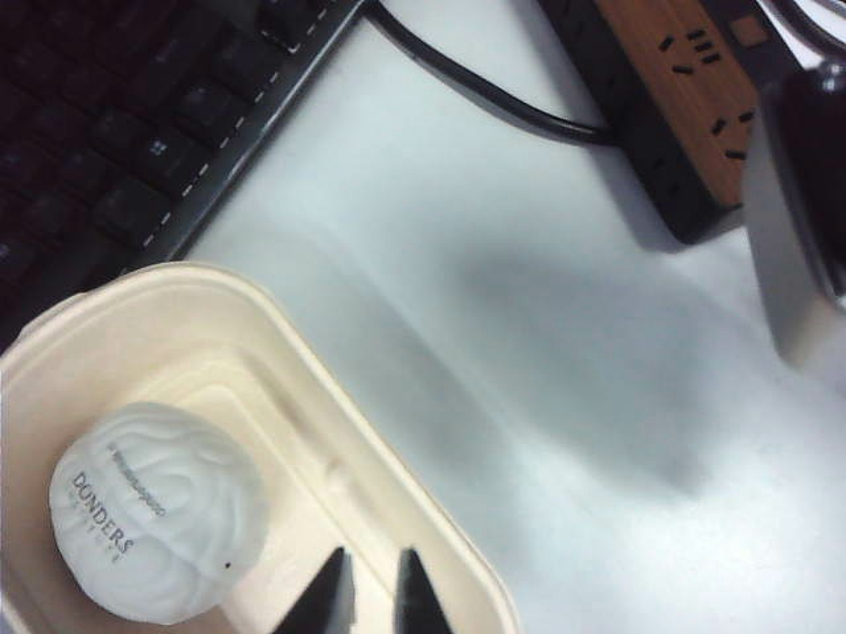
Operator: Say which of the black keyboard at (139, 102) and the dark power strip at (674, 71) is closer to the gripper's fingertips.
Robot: black keyboard
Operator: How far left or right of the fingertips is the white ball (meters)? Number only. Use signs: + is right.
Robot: -0.071
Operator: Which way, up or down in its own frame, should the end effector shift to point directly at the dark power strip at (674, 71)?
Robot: up
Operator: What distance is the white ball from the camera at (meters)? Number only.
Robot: 0.176
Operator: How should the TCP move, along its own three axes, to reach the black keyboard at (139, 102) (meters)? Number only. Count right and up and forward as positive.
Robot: (-0.100, 0.042, 0.165)
